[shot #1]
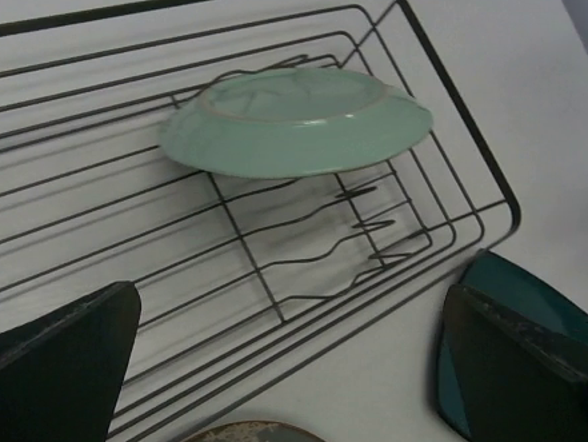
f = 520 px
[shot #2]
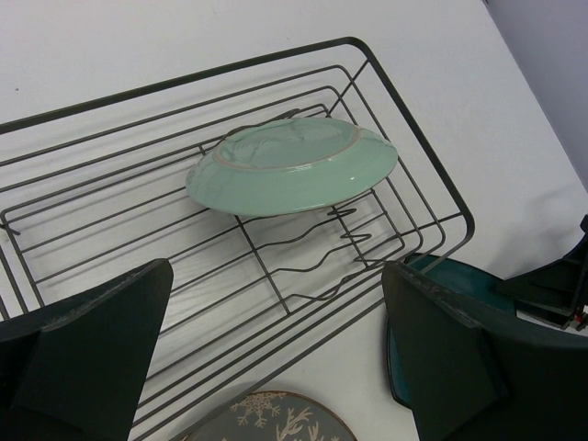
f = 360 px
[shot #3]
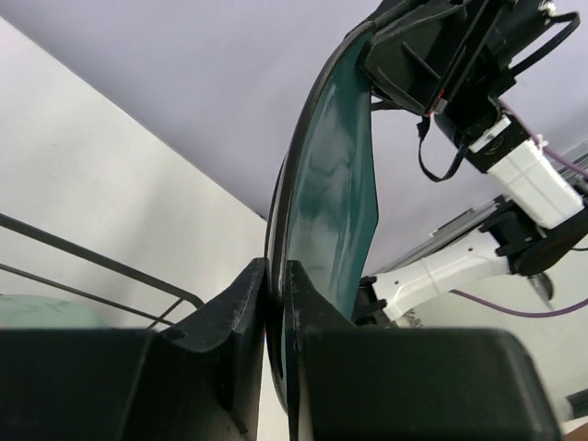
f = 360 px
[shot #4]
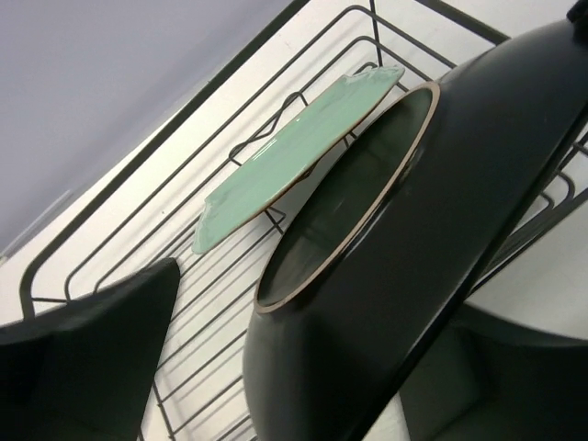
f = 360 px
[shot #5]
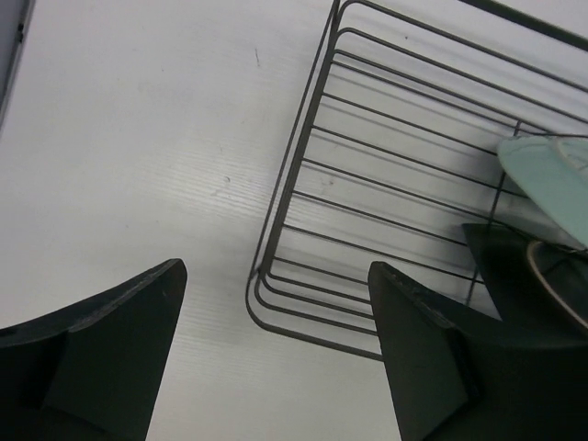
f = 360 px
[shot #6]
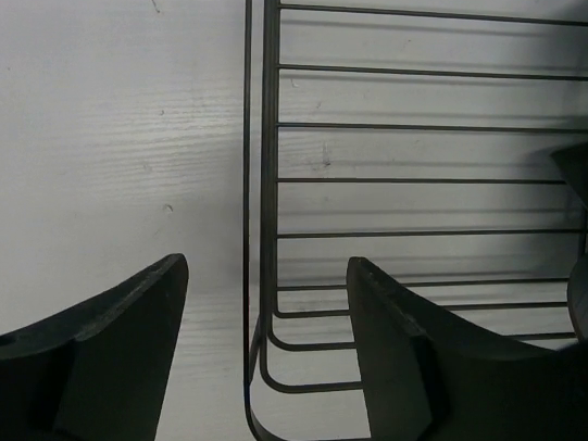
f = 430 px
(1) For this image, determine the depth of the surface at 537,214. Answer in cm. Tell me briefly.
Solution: The surface at 537,214 sits 27.2 cm from the camera.
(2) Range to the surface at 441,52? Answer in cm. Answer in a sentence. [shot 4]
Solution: The surface at 441,52 has a depth from the camera of 34.1 cm.
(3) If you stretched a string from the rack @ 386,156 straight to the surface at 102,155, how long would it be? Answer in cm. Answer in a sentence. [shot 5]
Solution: The vector from the rack @ 386,156 to the surface at 102,155 has a length of 25.9 cm.
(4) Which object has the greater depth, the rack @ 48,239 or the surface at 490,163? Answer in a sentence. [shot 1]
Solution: Of the pair the rack @ 48,239 and the surface at 490,163, the one farther out is the surface at 490,163.
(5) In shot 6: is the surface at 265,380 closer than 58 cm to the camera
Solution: Yep.
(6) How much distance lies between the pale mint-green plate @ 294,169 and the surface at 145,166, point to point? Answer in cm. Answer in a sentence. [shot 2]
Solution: Between the pale mint-green plate @ 294,169 and the surface at 145,166, the distance is 19.7 cm.
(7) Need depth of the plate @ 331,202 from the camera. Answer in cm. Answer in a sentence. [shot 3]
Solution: In camera coordinates, the plate @ 331,202 has a depth of 18.9 cm.
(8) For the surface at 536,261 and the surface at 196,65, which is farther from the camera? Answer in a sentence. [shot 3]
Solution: Of the surface at 536,261 and the surface at 196,65, the one farther from the camera is the surface at 196,65.
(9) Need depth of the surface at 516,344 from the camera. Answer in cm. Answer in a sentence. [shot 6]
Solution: From the look of it, the surface at 516,344 is 7.6 cm from the camera.
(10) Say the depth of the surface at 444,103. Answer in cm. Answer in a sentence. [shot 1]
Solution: In camera coordinates, the surface at 444,103 has a depth of 57.6 cm.
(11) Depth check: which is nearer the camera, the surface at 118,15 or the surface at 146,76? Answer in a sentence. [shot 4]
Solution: Comparing the surface at 118,15 and the surface at 146,76, the smaller distance from the camera belongs to the surface at 118,15.
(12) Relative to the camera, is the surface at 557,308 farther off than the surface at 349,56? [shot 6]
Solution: Yep.
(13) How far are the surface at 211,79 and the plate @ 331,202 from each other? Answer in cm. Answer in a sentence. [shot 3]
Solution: Between the surface at 211,79 and the plate @ 331,202, the distance is 54.2 cm.
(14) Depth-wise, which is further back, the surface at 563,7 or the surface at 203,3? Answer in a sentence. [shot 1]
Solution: Depth comparison of the surface at 563,7 and the surface at 203,3: the farther is the surface at 563,7.
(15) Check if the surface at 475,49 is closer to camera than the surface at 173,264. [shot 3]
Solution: Yep.
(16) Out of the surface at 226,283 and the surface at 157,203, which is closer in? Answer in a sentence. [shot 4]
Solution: Of the surface at 226,283 and the surface at 157,203, the lower depth value goes to the surface at 226,283.
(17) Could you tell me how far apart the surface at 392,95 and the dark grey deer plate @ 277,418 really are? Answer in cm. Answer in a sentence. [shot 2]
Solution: Taking depth into account, the surface at 392,95 and the dark grey deer plate @ 277,418 are 35.0 cm apart.
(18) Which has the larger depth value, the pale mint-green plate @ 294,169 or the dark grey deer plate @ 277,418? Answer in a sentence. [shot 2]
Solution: Comparing the dark grey deer plate @ 277,418 and the pale mint-green plate @ 294,169, the more distant object is the dark grey deer plate.
